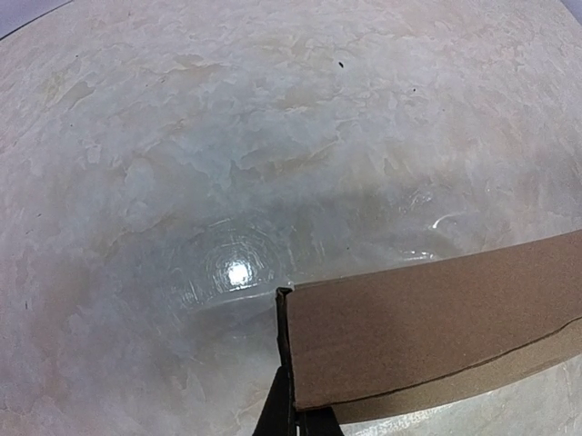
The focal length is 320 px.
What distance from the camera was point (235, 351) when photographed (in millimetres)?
186

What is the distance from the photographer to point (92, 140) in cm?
22.3

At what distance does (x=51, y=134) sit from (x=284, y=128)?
0.209 metres

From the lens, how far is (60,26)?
0.266 meters

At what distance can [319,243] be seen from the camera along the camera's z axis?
20.7 centimetres

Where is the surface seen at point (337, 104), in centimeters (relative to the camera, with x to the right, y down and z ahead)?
(3.6, -8.9, 23.8)

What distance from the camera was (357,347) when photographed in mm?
87

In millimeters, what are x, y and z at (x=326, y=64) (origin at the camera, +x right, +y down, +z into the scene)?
(30, -131, 250)

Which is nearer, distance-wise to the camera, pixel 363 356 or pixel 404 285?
pixel 363 356

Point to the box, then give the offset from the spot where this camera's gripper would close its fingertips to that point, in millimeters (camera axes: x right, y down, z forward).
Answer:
[427,327], offset (42, -16, -3)

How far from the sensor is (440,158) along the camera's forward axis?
229 millimetres

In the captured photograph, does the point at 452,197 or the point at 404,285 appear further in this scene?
the point at 452,197

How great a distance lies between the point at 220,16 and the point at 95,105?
14.5 cm

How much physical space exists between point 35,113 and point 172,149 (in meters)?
0.170

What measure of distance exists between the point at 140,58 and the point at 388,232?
26.0cm

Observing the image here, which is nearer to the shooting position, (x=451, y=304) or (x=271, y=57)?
(x=451, y=304)

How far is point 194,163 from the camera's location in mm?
219

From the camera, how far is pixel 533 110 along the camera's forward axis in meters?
0.254
